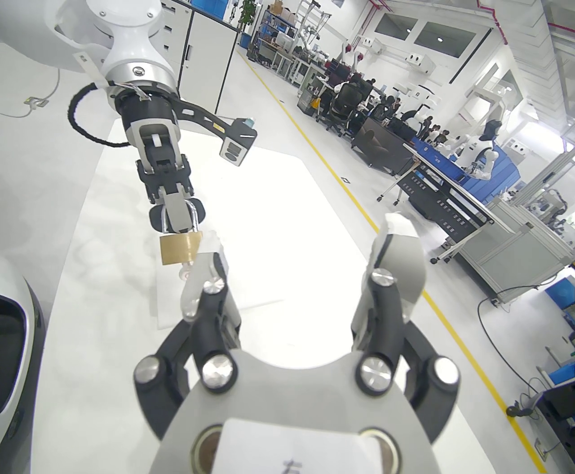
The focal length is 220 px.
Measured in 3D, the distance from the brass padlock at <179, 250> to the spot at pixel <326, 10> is 7.69 metres.
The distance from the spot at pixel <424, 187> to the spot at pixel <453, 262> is 1.01 metres.
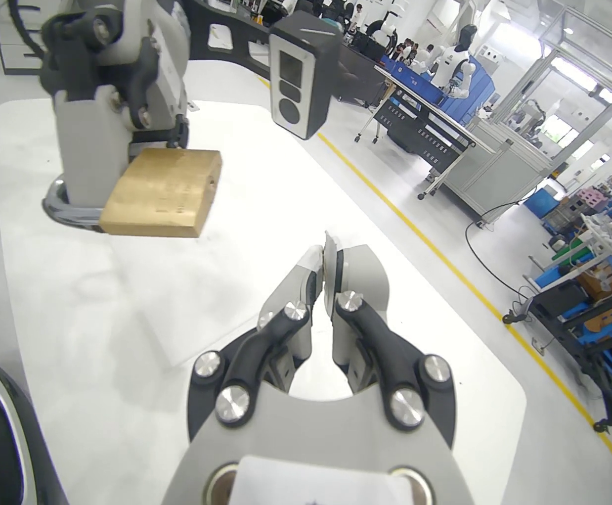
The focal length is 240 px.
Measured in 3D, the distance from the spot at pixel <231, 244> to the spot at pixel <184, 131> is 0.26 metres.
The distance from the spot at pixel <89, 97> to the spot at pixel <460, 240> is 2.74 metres.
